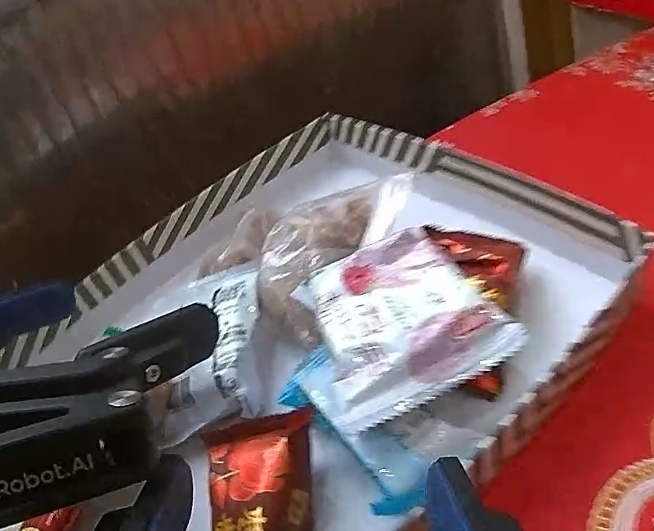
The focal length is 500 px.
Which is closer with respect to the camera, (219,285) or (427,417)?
(427,417)

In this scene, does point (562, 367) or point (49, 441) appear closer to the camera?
point (49, 441)

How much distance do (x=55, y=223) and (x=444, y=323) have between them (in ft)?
1.25

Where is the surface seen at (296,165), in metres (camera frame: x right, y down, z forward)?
(-0.020, -0.067, 0.329)

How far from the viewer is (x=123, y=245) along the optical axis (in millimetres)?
455

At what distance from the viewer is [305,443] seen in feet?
0.57

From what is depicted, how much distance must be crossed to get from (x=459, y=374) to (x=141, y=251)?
8.03 inches

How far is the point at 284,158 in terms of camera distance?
0.32 m

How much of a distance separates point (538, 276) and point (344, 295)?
102 millimetres

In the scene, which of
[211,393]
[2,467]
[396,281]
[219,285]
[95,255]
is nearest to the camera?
[2,467]

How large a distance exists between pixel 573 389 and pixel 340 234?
0.12 meters

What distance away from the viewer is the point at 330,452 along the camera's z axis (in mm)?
187

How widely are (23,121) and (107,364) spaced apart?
1.162ft

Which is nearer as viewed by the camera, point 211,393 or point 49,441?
point 49,441

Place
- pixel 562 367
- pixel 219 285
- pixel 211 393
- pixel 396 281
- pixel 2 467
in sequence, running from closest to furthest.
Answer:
pixel 2 467 → pixel 562 367 → pixel 396 281 → pixel 211 393 → pixel 219 285

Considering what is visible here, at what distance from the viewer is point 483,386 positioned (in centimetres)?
18.3

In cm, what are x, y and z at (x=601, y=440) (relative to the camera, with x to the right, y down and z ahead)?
(10.4, 6.1, 16.0)

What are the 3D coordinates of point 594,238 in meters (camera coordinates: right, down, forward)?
(0.122, -0.016, 0.207)

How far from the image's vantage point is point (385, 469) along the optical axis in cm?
15.3

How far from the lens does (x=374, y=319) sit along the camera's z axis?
0.17 metres

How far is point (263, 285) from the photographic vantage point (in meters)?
0.23

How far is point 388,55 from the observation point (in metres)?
0.55
